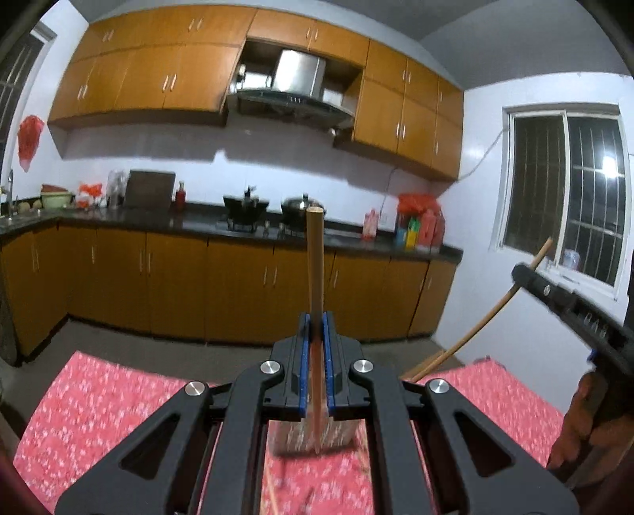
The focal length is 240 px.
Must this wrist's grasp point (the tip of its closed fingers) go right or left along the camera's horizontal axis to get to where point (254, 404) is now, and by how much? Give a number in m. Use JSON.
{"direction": "left", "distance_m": 0.018}

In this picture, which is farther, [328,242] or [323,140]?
[323,140]

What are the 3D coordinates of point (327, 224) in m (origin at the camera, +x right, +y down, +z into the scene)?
(0.096, -0.278, 2.030)

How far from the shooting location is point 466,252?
5.942 ft

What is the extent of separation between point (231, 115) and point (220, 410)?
2.01m

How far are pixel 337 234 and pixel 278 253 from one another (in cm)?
72.6

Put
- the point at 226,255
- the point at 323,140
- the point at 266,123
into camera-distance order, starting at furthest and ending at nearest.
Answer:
the point at 323,140, the point at 266,123, the point at 226,255

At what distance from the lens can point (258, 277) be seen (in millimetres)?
1396

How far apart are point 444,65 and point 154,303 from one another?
3.03 metres

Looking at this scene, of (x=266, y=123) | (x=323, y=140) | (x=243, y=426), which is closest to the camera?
(x=243, y=426)

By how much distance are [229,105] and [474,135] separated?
2080 millimetres

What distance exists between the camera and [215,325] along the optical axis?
55.03 inches

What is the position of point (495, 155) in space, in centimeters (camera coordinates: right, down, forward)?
(148.3, -84.1, 149.5)

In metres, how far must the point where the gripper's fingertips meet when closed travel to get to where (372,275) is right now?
1.55

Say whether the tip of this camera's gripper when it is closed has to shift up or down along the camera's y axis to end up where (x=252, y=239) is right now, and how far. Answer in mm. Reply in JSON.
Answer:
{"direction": "up", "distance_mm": 137}

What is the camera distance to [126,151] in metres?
1.38

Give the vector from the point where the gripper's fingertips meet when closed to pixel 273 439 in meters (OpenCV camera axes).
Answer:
(-0.063, 0.233, 0.153)

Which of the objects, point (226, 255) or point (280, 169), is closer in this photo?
point (226, 255)

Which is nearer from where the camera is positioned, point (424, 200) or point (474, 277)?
point (474, 277)

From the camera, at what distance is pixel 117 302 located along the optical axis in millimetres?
1152

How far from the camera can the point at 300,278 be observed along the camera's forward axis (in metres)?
1.48

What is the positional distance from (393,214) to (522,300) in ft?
4.58

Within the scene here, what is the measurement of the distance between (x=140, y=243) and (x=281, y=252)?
840 millimetres

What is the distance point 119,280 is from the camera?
1125 millimetres

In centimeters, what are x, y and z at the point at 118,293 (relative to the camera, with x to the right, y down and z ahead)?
(-123.0, 22.6, 114.3)

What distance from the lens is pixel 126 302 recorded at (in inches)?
46.26

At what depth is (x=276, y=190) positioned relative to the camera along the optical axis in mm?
1844
